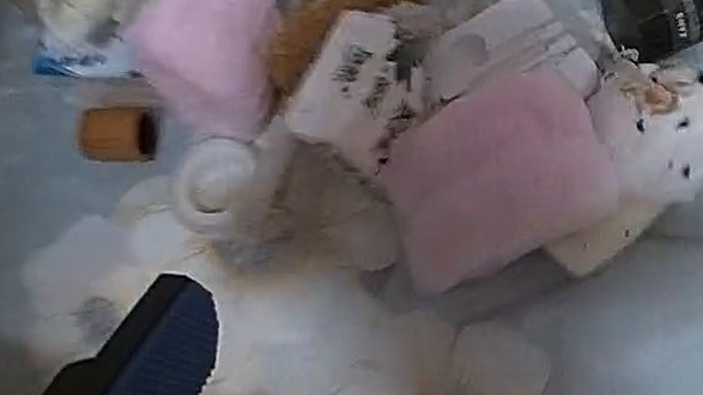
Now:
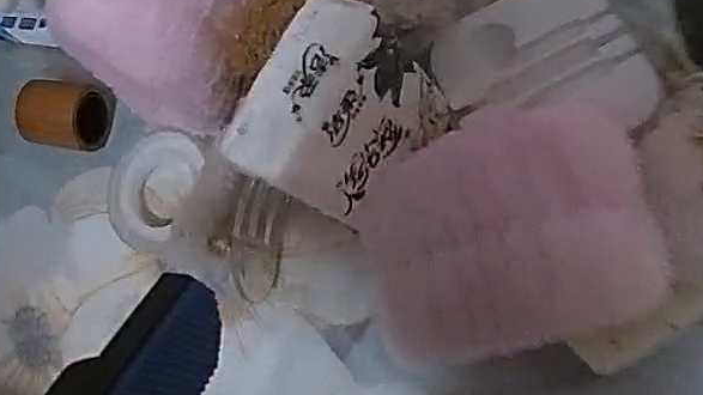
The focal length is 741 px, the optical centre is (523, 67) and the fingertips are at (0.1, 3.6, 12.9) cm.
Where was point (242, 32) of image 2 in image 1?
[284, 50]
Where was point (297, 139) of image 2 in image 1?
[346, 114]
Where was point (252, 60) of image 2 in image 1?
[292, 71]
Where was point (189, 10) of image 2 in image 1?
[241, 35]
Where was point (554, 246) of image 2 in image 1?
[531, 194]
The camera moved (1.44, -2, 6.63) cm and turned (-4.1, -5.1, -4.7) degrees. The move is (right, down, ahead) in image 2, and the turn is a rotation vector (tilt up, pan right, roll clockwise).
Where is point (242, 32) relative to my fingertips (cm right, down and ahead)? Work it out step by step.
In image 1: (284, 50)
Lens distortion: large, but it mostly cancels out here
Corrected for the turn = (284, 50) rotated by (4.1, 5.1, 4.7) degrees = (358, -19)
Parallax in x = 358 - 242 = 116 px
Pixels from centre = 358 - 523 = -165 px
Depth = (focal length * move right - pixels from centre * move ahead) / parallax = (741 * 1.44 - (-165) * 6.63) / 116 = (1067.04 - (-1093.95)) / 116 = 2160.99 / 116 = 18.6 cm
Right of the camera ≈ -7.4 cm
Down from the camera ≈ -0.9 cm
From the fingertips = (right, down, depth) - fingertips = (-7.4, -0.9, 18.6) - (0.1, 3.6, 12.9) = (-7.5, -4.5, 5.7) cm
Between the fingers? no
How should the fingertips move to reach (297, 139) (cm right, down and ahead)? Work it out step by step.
In image 1: (346, 114)
Lens distortion: small
Corrected for the turn = (346, 114) rotated by (4.1, 5.1, 4.7) degrees = (414, 49)
Parallax in x = 414 - 297 = 117 px
Pixels from centre = 414 - 523 = -109 px
Depth = (focal length * move right - pixels from centre * move ahead) / parallax = (741 * 1.44 - (-109) * 6.63) / 117 = (1067.04 - (-722.67)) / 117 = 1789.71 / 117 = 15.3 cm
Right of the camera = (x - centre x) * depth / focal length = (297 - 523) * 15.3 / 741 = -4.7 cm
Down from the camera = (y - centre y) * depth / focal length = (139 - 67) * 15.3 / 741 = 1.5 cm
From the fingertips = (right, down, depth) - fingertips = (-4.7, 1.5, 15.3) - (0.1, 3.6, 12.9) = (-4.8, -2.1, 2.4) cm
Between the fingers? no
